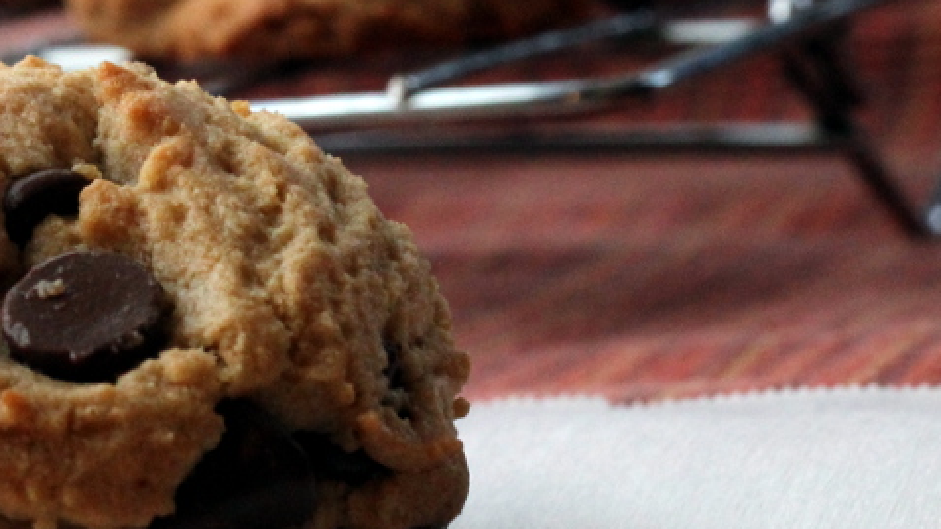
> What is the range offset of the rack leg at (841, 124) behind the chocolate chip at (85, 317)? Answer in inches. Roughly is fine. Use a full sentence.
The depth gap between the chocolate chip at (85, 317) and the farther rack leg at (841, 124) is 6 in.
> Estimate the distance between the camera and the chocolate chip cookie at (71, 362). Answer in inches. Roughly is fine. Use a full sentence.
From the lens, the chocolate chip cookie at (71, 362) is about 9 in away.
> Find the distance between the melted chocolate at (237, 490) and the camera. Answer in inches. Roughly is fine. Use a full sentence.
The melted chocolate at (237, 490) sits 9 in from the camera.
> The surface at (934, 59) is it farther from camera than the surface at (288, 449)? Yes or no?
Yes
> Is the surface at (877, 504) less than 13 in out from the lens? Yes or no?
Yes
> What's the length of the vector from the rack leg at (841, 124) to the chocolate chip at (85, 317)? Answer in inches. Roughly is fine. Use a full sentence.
The distance of the rack leg at (841, 124) from the chocolate chip at (85, 317) is about 7 in.
